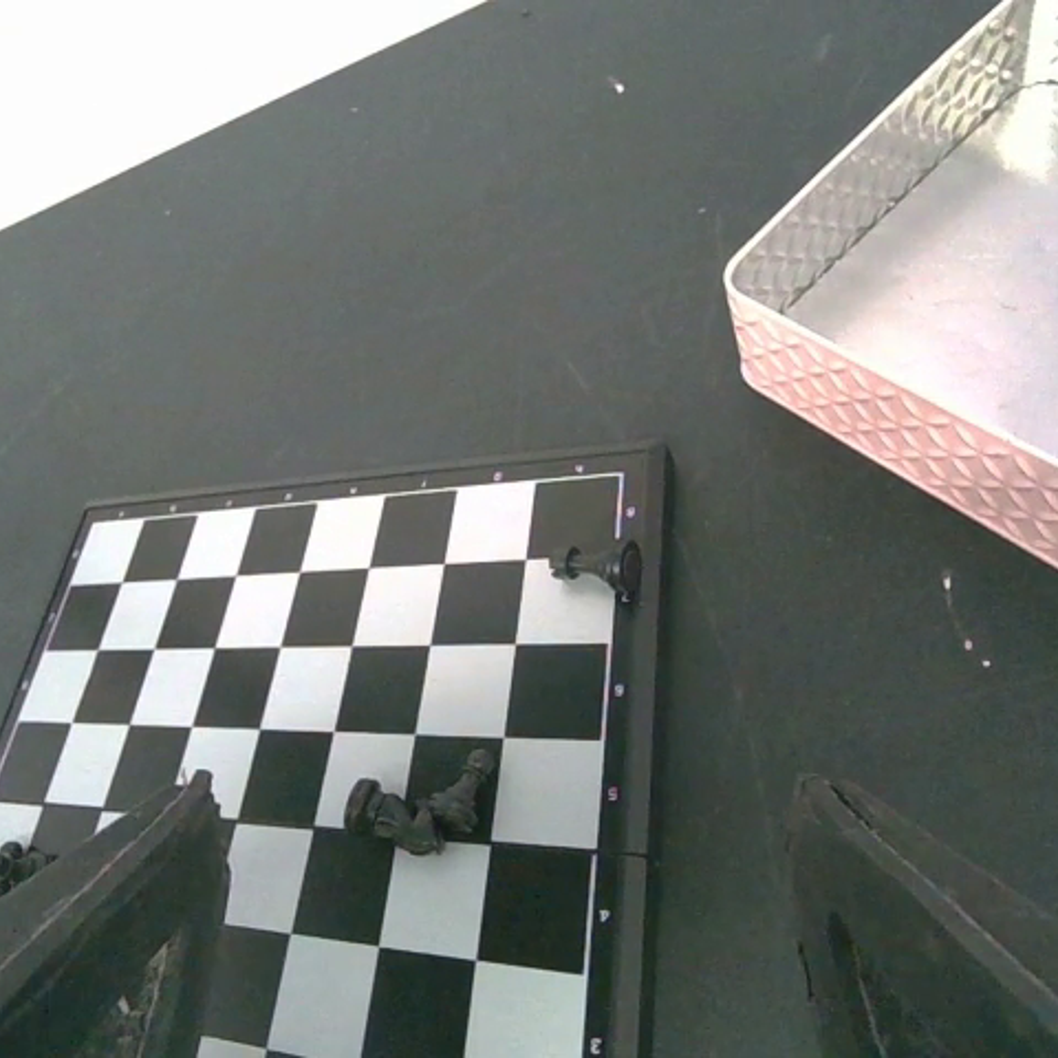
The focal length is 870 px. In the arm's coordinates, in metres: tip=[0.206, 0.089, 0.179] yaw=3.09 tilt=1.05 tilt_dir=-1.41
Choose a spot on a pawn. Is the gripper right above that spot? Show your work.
Pawn: at (613, 567)
Going straight down, the gripper lands at: (728, 968)
Offset right in the picture ~ -0.015 m
Offset up in the picture ~ 0.111 m
Picture right, in the arm's axes = (cos(yaw), sin(yaw)) = (cos(3.09), sin(3.09)) = (-0.999, 0.052)
Picture up, in the arm's axes = (-sin(yaw), cos(yaw)) = (-0.052, -0.999)
Move = offset right * picture right + offset up * picture up = -0.015 * (-0.999, 0.052) + 0.111 * (-0.052, -0.999) = (0.009, -0.112) m
Target = tip + move = (0.206, 0.089) + (0.009, -0.112) = (0.215, -0.023) m
Length of the move = sqrt(0.009**2 + (-0.112)**2) = 0.112 m
Lined up (within 0.02 m)? 0.112 >= 0.02, so no
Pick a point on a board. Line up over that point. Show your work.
Board: at (296, 640)
Going straight down, the gripper lands at: (728, 968)
Offset right in the picture ~ -0.140 m
Offset up in the picture ~ 0.114 m
Picture right, in the arm's axes = (cos(yaw), sin(yaw)) = (cos(3.09), sin(3.09)) = (-0.999, 0.052)
Picture up, in the arm's axes = (-sin(yaw), cos(yaw)) = (-0.052, -0.999)
Move = offset right * picture right + offset up * picture up = -0.140 * (-0.999, 0.052) + 0.114 * (-0.052, -0.999) = (0.134, -0.121) m
Target = tip + move = (0.206, 0.089) + (0.134, -0.121) = (0.340, -0.032) m
Length of the move = sqrt(0.134**2 + (-0.121)**2) = 0.181 m
Lined up before moving (within 0.02 m)? 0.181 >= 0.02, so no
